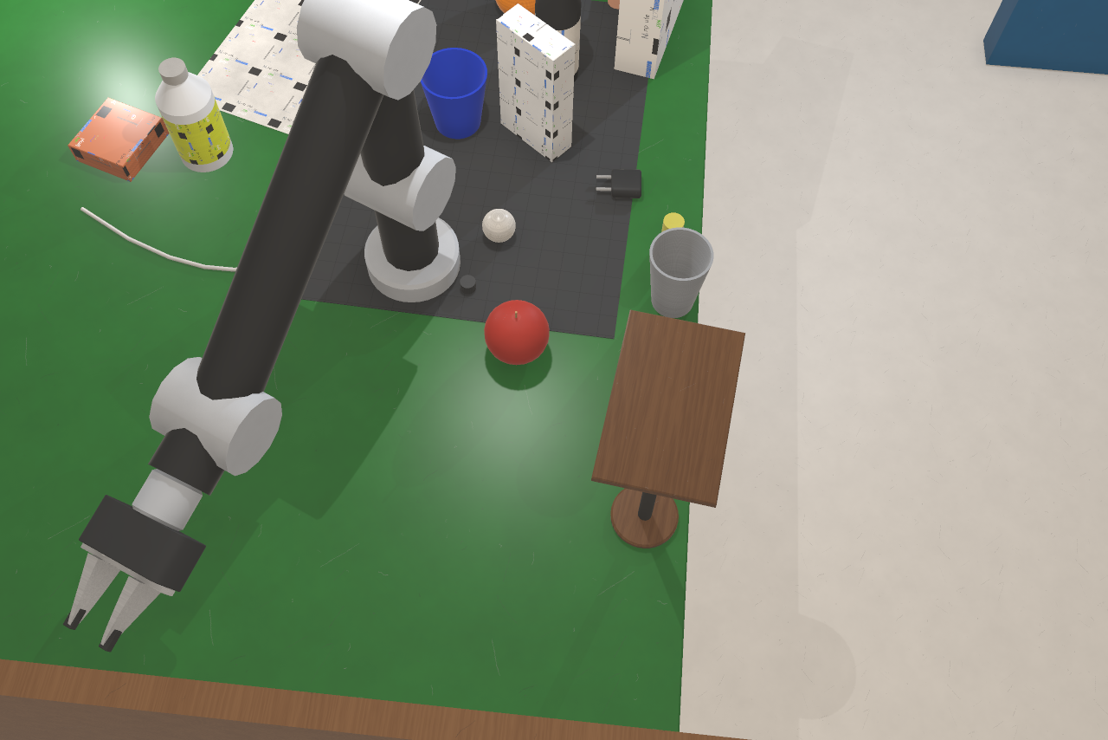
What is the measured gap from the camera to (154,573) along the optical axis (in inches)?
38.39

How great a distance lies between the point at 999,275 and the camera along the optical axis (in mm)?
2162

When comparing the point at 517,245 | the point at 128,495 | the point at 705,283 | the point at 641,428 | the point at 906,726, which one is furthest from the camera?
the point at 705,283

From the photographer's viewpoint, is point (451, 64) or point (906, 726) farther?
point (906, 726)

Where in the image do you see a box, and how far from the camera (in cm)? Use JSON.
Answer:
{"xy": [536, 81], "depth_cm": 126.3}

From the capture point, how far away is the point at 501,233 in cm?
127.7

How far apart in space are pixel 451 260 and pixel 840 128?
1369 mm

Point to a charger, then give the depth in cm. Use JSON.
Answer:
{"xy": [623, 183], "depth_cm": 132.9}

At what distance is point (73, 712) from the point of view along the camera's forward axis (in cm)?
65.8

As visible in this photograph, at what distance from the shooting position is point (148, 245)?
1293 millimetres

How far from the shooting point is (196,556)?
1010mm

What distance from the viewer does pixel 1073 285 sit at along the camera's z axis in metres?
2.153

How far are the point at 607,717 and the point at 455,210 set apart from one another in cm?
62.5

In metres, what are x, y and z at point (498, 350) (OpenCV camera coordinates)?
(-0.061, -0.021, 1.186)

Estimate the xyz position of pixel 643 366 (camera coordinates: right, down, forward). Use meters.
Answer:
(0.076, -0.003, 0.921)

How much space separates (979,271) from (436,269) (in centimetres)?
135.1

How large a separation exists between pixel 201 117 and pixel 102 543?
20.97 inches

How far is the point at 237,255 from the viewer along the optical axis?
129.4cm

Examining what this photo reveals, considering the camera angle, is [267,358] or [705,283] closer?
[267,358]
